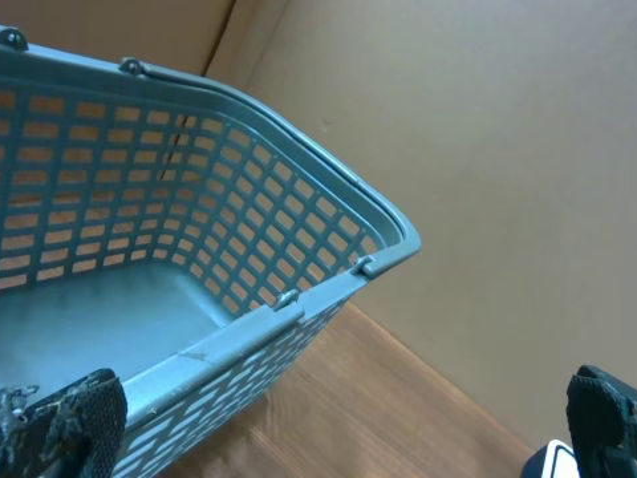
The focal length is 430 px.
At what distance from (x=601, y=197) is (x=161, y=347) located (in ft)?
2.046

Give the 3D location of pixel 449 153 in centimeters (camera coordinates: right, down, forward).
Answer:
(21.2, -13.8, 68.2)

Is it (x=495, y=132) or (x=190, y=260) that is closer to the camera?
(x=190, y=260)

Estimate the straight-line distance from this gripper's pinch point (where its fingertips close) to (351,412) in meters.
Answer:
0.531

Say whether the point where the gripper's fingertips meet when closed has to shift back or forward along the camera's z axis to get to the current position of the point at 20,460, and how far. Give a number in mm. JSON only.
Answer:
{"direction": "back", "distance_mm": 27}

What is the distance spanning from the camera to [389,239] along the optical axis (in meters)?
0.436

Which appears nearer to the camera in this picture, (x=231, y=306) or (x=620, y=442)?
(x=620, y=442)

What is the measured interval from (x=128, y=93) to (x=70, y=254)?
177mm

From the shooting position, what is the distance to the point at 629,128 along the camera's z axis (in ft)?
1.857

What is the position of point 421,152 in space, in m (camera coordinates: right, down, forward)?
(0.171, -0.143, 0.701)

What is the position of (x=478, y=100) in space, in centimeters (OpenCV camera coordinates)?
(24.7, -21.4, 64.5)

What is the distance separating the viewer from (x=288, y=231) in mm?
508

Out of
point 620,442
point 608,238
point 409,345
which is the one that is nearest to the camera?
point 620,442

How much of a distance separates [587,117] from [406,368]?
0.483 meters

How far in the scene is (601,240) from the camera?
2.007 feet

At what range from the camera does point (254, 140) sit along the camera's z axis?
0.514m

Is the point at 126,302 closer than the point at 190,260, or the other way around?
the point at 126,302

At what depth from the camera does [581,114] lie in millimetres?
589

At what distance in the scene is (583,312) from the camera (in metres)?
0.645

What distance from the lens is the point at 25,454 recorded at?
0.227 ft

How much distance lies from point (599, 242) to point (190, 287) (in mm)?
590

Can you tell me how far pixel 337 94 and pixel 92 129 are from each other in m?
0.440

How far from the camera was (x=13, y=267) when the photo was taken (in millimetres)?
415

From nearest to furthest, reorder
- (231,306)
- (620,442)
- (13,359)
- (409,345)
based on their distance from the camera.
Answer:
(620,442), (13,359), (231,306), (409,345)

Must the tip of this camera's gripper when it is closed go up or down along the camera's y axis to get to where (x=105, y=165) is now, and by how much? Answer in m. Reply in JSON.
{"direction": "up", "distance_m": 0.104}

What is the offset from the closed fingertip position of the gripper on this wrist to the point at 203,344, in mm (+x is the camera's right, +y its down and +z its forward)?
(-52, 9, 82)

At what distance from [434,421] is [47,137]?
615 millimetres
